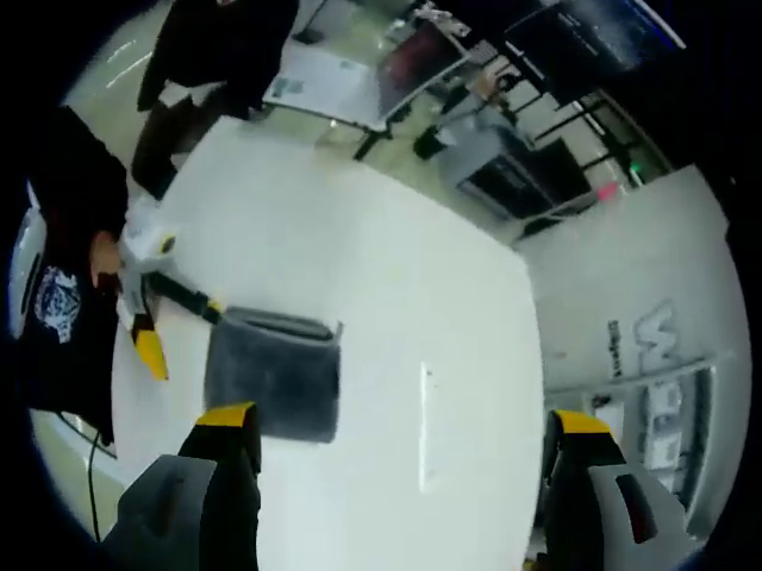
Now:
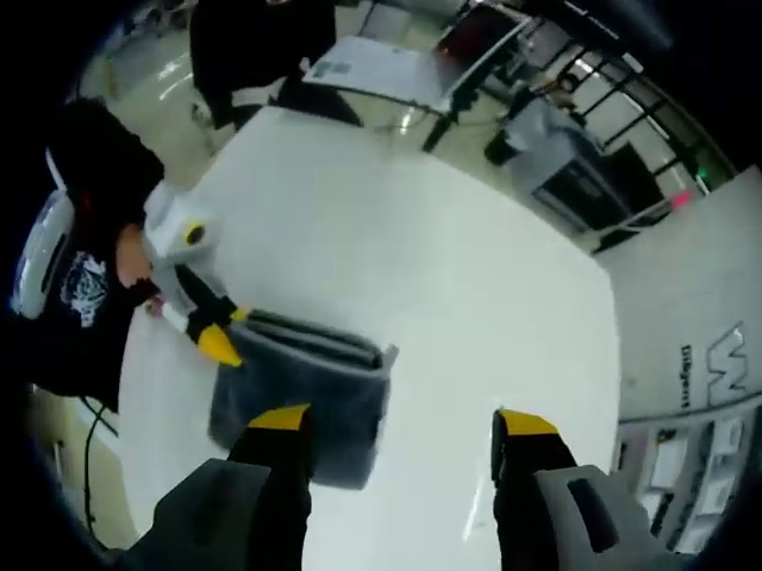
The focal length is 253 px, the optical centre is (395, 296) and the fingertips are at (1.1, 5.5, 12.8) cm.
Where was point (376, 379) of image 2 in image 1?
[330, 348]
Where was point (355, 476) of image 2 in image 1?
[323, 430]
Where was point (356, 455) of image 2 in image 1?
[325, 406]
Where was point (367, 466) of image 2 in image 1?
[333, 419]
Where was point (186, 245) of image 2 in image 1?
[161, 253]
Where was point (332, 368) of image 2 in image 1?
[297, 342]
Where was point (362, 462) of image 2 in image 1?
[330, 412]
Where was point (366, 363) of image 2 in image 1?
[320, 337]
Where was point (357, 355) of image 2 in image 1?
[313, 332]
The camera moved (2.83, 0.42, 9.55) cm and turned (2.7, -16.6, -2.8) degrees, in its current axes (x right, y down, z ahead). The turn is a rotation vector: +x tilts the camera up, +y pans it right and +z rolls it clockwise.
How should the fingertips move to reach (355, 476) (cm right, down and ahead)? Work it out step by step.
Match in image 1: (323, 430)
Lens distortion: too large to triangulate
Depth by eye ≈ 21.2 cm
Right of the camera ≈ -4.2 cm
Down from the camera ≈ 18.8 cm
From the fingertips = (right, down, depth) - fingertips = (-4.2, 18.8, 21.2) - (1.1, 5.5, 12.8) = (-5.3, 13.3, 8.4) cm
Would closing now pinch that exact spot? no
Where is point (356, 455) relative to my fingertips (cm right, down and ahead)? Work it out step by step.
Match in image 1: (325, 406)
Lens distortion: too large to triangulate
Depth by eye ≈ 21.5 cm
Right of the camera ≈ -3.9 cm
Down from the camera ≈ 15.9 cm
From the fingertips = (right, down, depth) - fingertips = (-3.9, 15.9, 21.5) - (1.1, 5.5, 12.8) = (-5.0, 10.4, 8.7) cm
Would closing now pinch that exact spot? no
